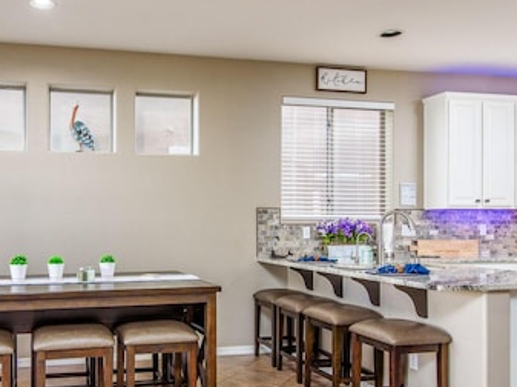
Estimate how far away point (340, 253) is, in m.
4.309
